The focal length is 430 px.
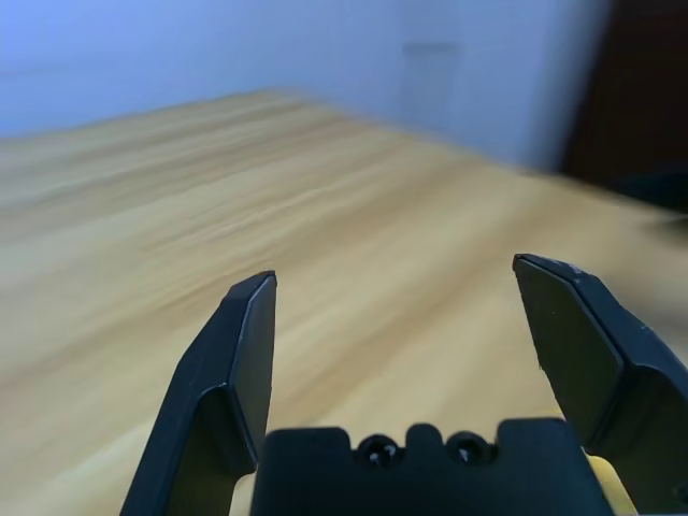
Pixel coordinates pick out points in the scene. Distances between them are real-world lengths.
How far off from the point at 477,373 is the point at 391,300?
0.111 metres

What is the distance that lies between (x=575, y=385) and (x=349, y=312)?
33.2cm

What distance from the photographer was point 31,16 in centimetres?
65.5

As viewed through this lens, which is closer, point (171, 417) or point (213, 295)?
point (171, 417)

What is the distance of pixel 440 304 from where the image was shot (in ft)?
1.443

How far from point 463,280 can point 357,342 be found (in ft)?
0.515

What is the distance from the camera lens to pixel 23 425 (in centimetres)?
29.3

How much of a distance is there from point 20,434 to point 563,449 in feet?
1.156

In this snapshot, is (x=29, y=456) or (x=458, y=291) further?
(x=458, y=291)

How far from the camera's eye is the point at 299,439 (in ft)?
0.204

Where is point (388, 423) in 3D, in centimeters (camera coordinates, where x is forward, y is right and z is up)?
(32.6, 3.4, -12.5)

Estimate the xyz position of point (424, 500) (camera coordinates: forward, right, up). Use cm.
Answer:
(5.3, 1.0, -3.0)

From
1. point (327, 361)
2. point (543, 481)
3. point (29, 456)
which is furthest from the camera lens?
point (327, 361)

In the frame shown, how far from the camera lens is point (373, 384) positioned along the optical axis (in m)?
0.355

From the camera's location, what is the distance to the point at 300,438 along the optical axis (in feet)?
0.204

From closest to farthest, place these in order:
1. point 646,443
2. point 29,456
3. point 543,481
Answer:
point 543,481
point 646,443
point 29,456

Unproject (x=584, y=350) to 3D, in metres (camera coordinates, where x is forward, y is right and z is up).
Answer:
(0.088, 0.050, -0.019)

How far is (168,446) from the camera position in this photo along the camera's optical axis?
6.5 centimetres

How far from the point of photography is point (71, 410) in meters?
0.306

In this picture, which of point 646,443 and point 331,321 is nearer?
point 646,443

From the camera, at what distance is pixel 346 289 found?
1.457ft

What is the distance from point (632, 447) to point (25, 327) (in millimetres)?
432

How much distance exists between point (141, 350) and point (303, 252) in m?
0.198
